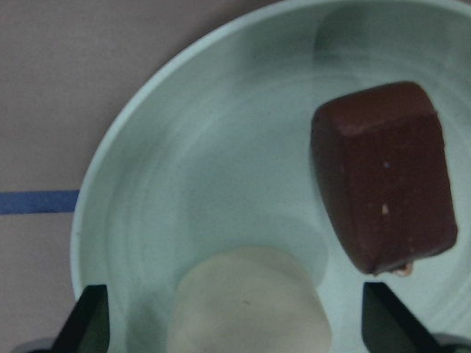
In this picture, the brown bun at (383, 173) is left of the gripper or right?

right

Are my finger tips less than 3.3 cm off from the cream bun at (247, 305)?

yep

